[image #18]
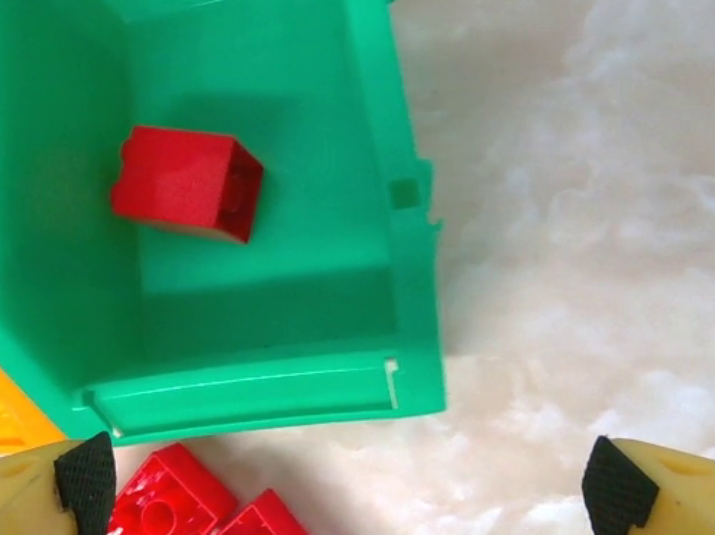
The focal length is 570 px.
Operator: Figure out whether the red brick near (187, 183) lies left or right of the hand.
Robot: left
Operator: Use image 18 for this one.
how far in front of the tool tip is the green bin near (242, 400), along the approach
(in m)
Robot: 0.067 m
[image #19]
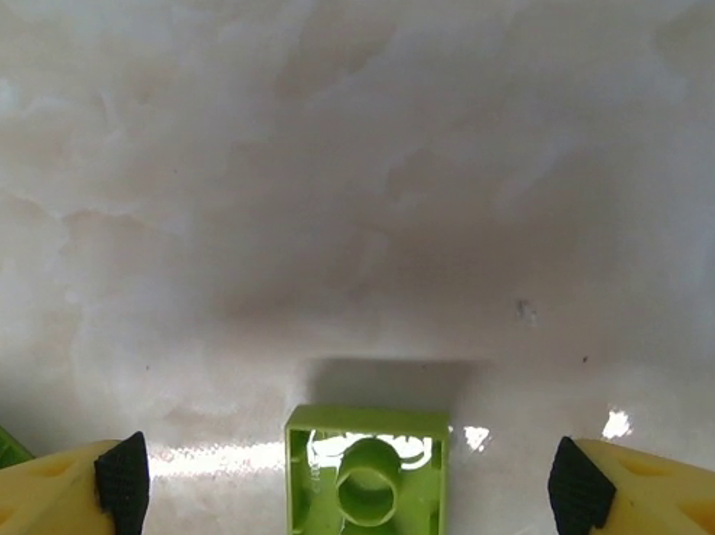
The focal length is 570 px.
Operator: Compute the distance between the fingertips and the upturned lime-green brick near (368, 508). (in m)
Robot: 0.029 m
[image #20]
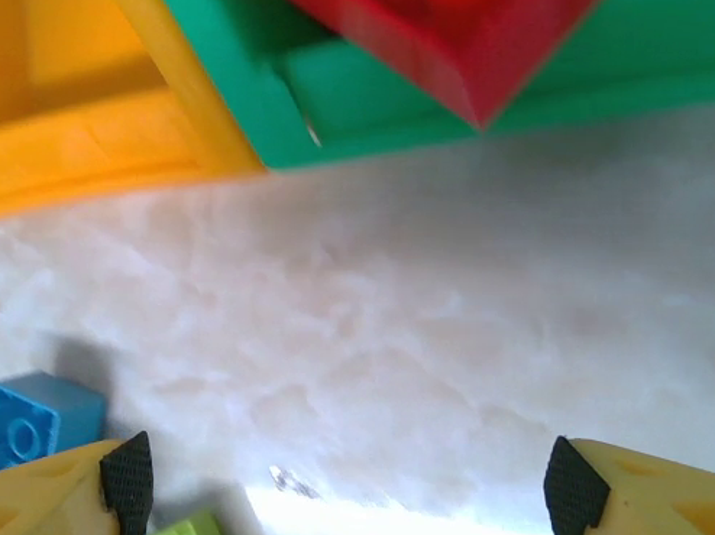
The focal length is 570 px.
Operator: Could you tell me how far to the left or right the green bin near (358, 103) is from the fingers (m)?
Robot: 0.003 m to the right
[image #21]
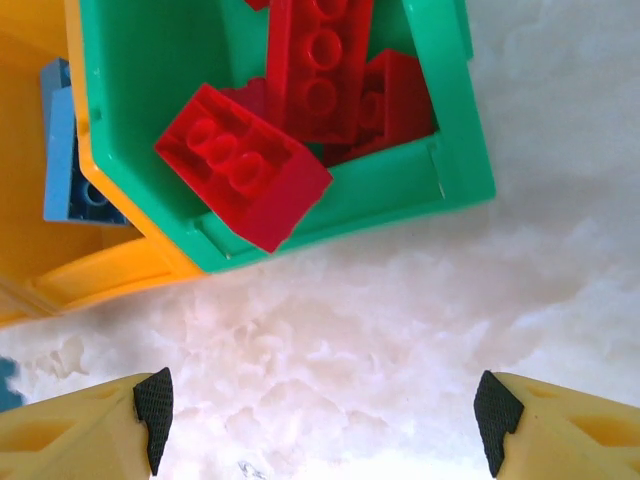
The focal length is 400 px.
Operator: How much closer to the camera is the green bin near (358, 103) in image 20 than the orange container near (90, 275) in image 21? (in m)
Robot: 0.074 m
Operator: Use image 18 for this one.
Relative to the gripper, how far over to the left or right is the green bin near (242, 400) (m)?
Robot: 0.031 m to the left
